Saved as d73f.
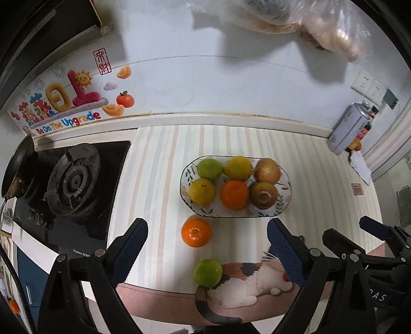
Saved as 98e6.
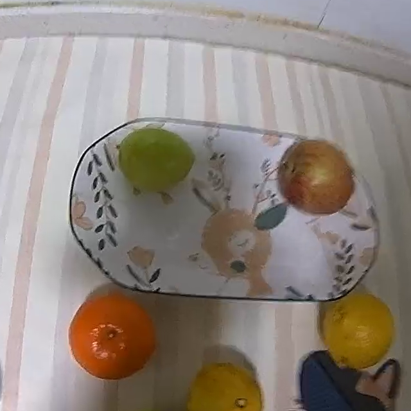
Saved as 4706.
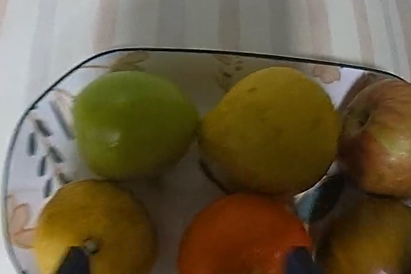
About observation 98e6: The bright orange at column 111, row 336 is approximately 6.3 centimeters in width.
